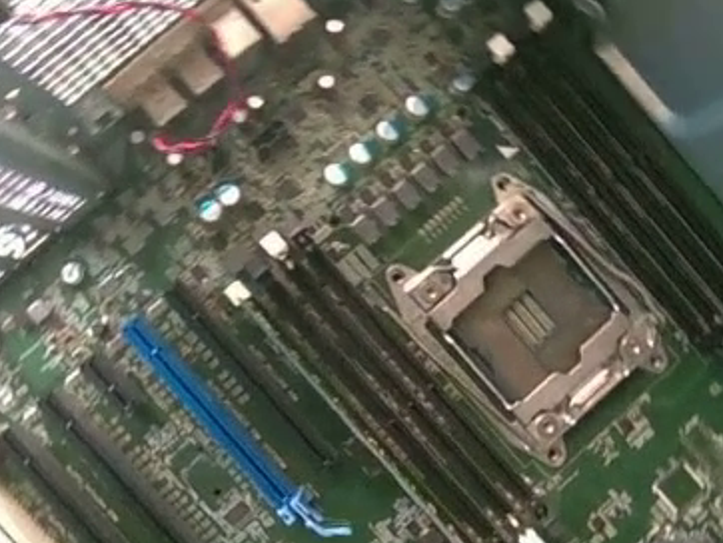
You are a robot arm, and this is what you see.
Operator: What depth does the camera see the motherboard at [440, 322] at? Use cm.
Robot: I'd estimate 30.3 cm.
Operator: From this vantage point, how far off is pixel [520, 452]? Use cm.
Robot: About 30.9 cm.
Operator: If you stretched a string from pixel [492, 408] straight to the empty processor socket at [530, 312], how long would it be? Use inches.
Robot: ~1.6 in
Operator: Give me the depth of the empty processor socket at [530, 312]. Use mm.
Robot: About 311 mm.
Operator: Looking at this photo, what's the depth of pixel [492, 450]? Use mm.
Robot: It's 304 mm away.
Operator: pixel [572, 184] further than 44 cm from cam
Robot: no
